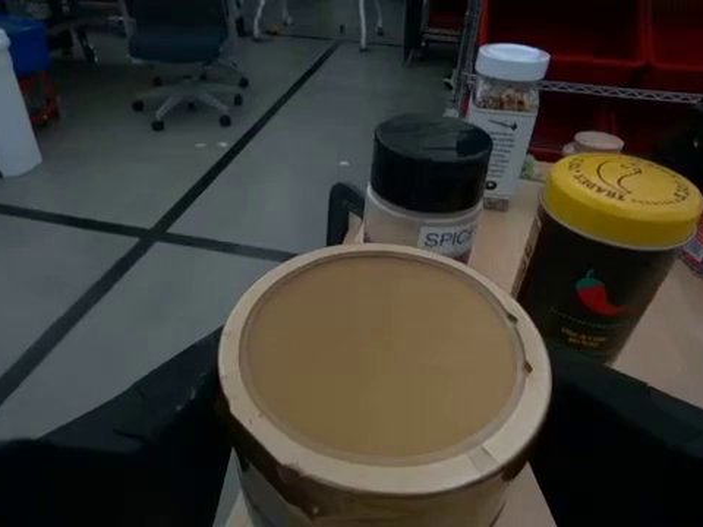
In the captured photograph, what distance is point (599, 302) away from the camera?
171 mm

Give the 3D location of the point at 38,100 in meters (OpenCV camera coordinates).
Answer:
(-1.805, -0.943, 2.667)

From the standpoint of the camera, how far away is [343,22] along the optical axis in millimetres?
4729

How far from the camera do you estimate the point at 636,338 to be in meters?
0.460

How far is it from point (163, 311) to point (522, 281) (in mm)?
1542

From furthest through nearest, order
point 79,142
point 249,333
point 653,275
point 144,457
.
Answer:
point 79,142, point 653,275, point 249,333, point 144,457

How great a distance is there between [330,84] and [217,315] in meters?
2.524

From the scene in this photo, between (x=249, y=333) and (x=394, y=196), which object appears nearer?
(x=249, y=333)

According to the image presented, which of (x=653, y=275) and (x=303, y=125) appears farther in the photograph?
(x=303, y=125)

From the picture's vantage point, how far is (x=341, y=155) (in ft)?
8.388

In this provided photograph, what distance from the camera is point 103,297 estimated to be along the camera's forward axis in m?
1.602

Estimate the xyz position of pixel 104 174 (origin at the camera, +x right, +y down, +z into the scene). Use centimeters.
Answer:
(-121.6, -43.6, 229.2)

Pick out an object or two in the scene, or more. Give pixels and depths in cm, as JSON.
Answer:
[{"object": "tan-lidded jar", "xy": [380, 379], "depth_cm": 8.6}]

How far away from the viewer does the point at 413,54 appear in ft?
13.643

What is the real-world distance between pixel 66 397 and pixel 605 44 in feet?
7.028

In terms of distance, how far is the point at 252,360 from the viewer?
83 mm

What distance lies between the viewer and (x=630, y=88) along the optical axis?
1.676 meters

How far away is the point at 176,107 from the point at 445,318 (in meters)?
3.330
